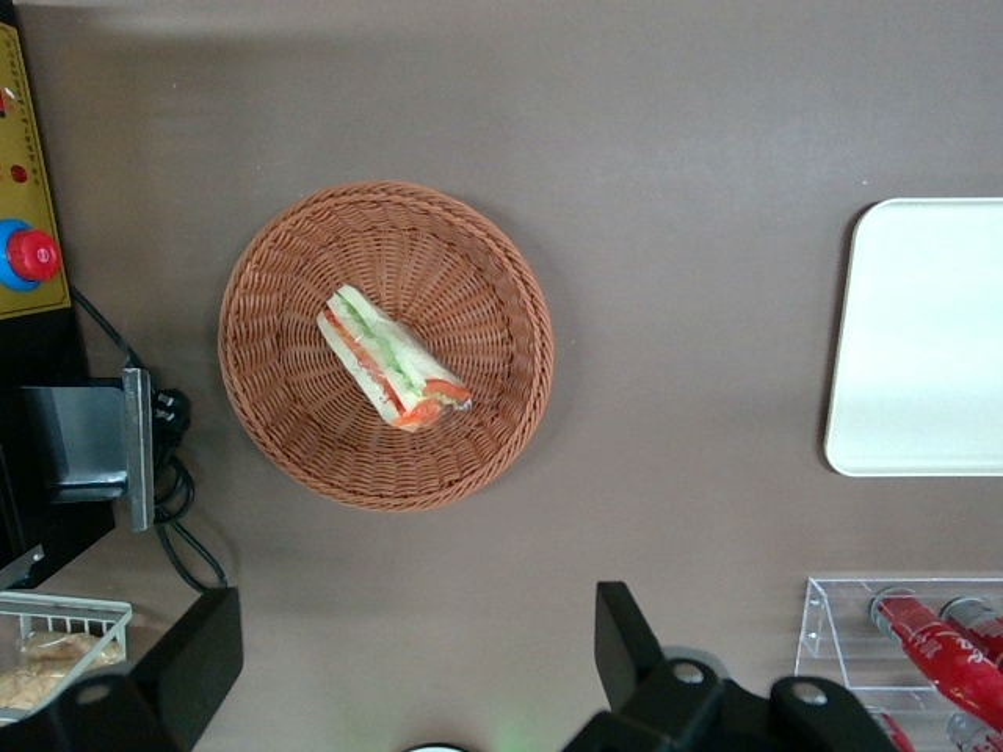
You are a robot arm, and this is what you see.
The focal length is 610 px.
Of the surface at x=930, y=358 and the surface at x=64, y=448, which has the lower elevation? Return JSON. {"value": "surface at x=930, y=358"}
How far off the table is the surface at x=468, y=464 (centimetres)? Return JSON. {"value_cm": 4.1}
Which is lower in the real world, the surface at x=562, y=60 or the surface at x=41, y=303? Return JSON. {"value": "surface at x=562, y=60"}
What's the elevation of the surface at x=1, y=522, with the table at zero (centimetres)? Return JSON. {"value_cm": 13.7}
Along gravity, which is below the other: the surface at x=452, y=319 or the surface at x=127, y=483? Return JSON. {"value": "surface at x=452, y=319"}
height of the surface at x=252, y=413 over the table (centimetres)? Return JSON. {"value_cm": 5.3}
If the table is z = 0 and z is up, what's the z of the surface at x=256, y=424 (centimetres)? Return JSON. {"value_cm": 5.5}
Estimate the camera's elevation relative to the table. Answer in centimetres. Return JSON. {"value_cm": 56.8}
